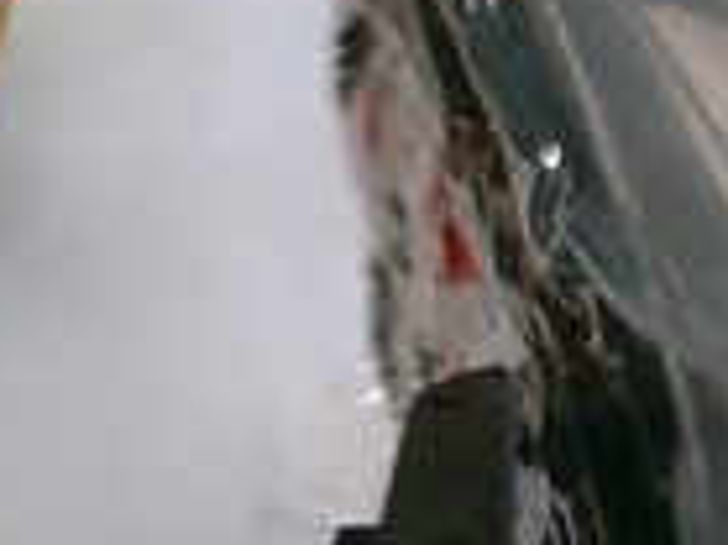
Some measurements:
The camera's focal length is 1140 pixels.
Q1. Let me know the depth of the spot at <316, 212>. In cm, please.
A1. 40.6

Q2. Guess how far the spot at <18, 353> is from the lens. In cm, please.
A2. 35.1

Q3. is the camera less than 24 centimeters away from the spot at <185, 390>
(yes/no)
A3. No

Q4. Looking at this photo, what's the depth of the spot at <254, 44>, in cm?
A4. 48.0

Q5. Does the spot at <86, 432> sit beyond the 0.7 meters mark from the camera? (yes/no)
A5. No

